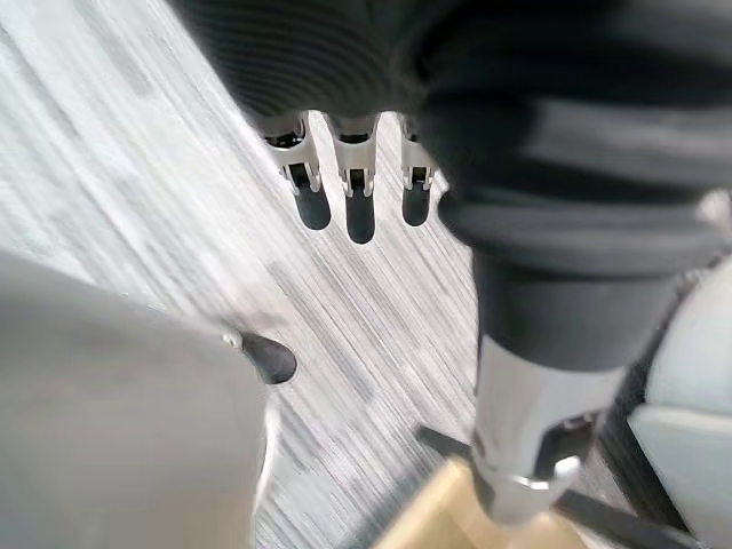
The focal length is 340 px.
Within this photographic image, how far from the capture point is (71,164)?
0.486m

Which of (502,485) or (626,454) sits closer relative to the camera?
(502,485)

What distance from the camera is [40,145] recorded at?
1.553 feet

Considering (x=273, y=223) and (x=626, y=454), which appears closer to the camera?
(x=273, y=223)

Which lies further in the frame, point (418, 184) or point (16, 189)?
point (16, 189)

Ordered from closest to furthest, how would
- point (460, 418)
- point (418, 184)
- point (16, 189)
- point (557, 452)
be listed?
point (557, 452) < point (418, 184) < point (16, 189) < point (460, 418)

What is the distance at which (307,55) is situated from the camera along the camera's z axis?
6.3 cm

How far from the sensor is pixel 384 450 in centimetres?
60.4

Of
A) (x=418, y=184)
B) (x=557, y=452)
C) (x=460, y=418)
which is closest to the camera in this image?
(x=557, y=452)

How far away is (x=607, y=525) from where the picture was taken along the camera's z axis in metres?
0.310

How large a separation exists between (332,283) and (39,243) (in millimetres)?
407

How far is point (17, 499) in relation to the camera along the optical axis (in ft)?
0.514

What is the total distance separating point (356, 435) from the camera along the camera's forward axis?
23.10 inches

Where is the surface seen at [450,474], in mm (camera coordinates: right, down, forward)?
(114, 295, 532)

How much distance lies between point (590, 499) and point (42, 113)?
828mm

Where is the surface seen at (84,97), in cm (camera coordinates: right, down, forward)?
(-42.9, -27.2, 50.1)

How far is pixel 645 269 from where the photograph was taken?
50 mm

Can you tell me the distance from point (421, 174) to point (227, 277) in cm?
47.8

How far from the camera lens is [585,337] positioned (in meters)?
0.057

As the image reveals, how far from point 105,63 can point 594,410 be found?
731mm

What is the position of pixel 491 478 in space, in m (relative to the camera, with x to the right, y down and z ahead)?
(0.029, 0.049, 0.086)

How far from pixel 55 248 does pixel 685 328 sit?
106.0 centimetres

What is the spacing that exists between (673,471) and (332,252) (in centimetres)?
73.2
